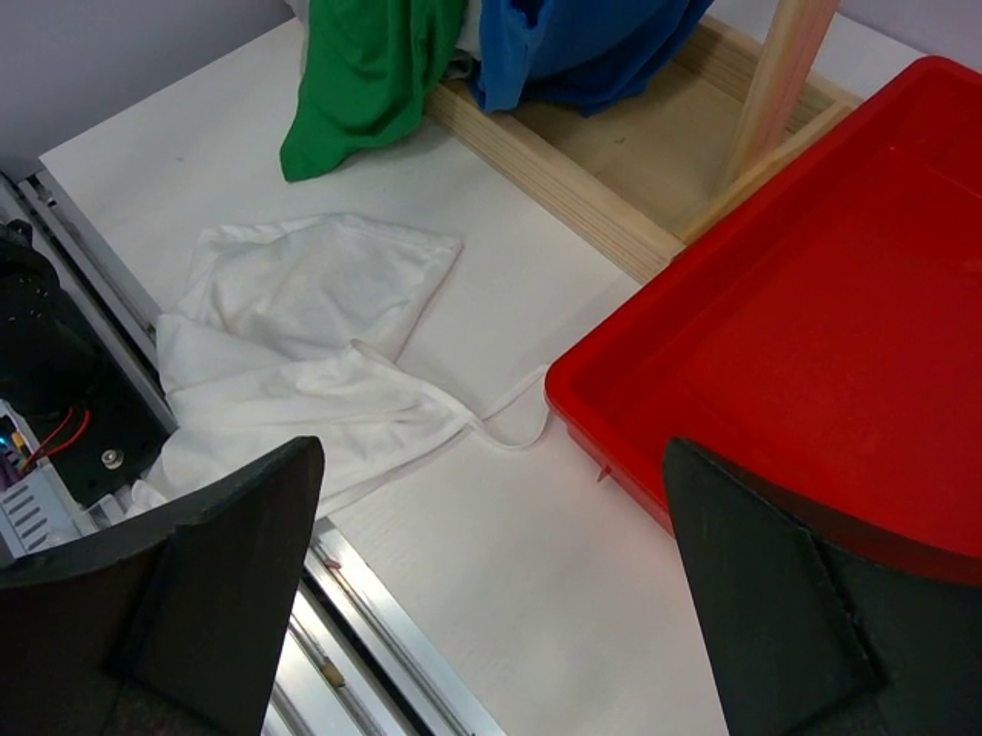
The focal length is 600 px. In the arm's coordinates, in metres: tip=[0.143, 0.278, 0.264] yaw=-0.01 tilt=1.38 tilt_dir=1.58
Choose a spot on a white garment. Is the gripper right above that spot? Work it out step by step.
White garment: pixel (267, 359)
Spot straight below the gripper: (522, 606)
Gap right in the picture ≈ -0.179 m
Gap up in the picture ≈ 0.164 m
Picture right, in the arm's axes = (cos(yaw), sin(yaw)) = (cos(-0.01), sin(-0.01)) = (1.000, -0.010)
Picture up, in the arm's axes = (-sin(yaw), cos(yaw)) = (0.010, 1.000)
Move = gap right * picture right + gap up * picture up = -0.179 * (1.000, -0.010) + 0.164 * (0.010, 1.000) = (-0.177, 0.166) m
Goal = tip + move = (0.143, 0.278) + (-0.177, 0.166) = (-0.034, 0.444) m
Distance to move = sqrt((-0.177)^2 + 0.166^2) = 0.243 m
Lined up (within 0.02 m)? 0.243 >= 0.02, so no
